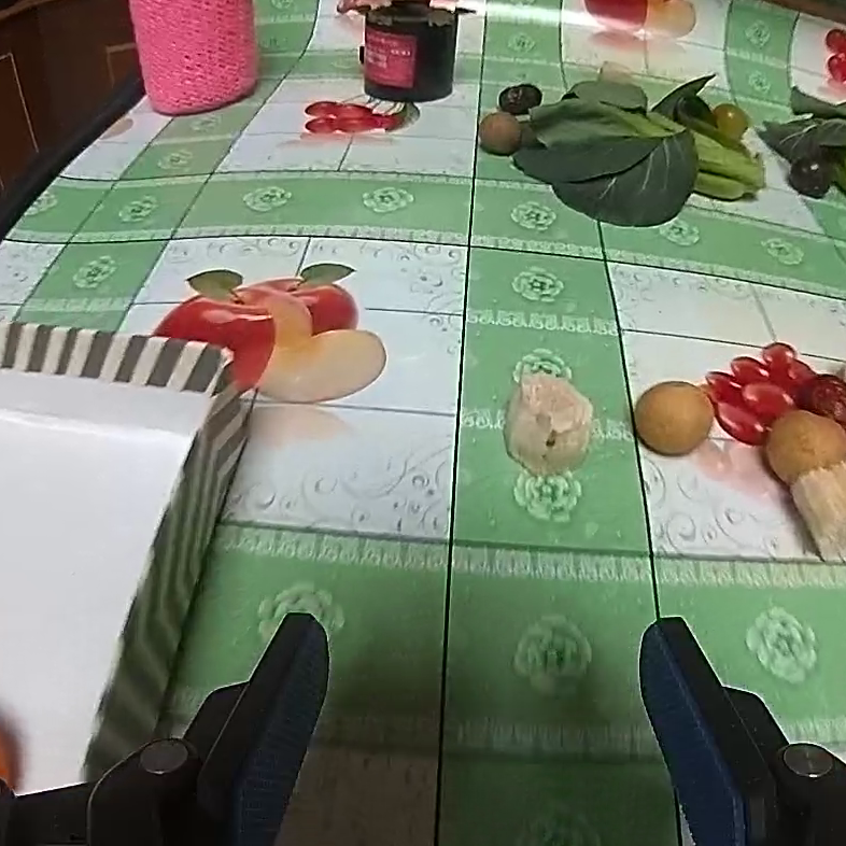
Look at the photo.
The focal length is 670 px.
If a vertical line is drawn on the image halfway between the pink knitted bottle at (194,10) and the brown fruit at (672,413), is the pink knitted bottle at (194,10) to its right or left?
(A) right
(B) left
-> B
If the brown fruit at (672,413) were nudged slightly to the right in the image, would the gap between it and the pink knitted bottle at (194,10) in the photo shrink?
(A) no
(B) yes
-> A
